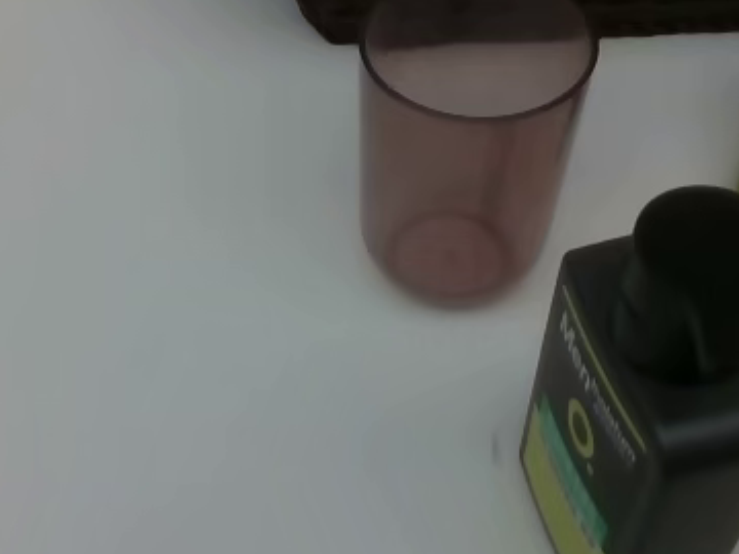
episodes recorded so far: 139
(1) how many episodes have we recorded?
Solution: We've recorded 139 episodes so far.
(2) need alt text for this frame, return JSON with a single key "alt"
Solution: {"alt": "A see-through pinkish tumbler and a black pump bottle on a white surface"}
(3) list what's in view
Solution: A translucent reddish cup, a black pump bottle with a green and yellow label, and part of a dark object at the top edge, all on a white surface.
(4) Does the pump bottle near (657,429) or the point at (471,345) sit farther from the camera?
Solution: The point at (471,345)
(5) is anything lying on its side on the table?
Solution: No, nothing is.
